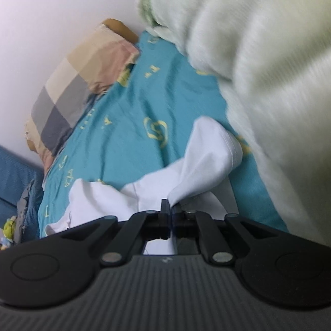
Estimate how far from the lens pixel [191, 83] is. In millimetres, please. 317 millimetres.
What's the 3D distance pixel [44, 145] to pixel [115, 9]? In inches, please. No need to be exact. 32 inches.
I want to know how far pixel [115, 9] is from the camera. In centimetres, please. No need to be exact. 75 centimetres.
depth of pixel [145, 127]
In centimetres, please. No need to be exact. 36 centimetres.
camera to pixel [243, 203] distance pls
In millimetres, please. 184 millimetres.
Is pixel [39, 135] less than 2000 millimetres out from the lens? Yes.
